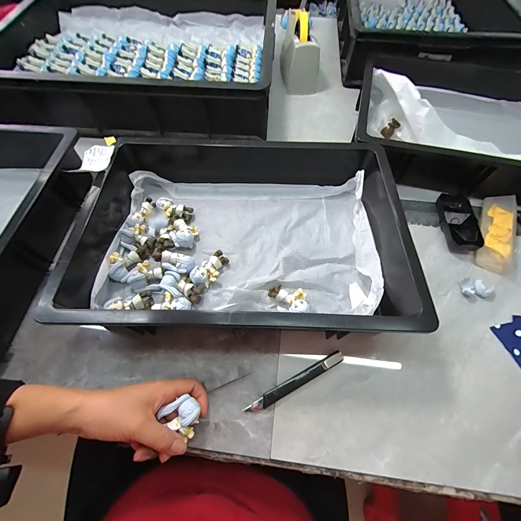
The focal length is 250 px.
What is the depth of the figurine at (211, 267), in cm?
39.3
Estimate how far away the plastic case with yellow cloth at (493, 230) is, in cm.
42.8
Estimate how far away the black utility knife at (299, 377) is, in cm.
33.2
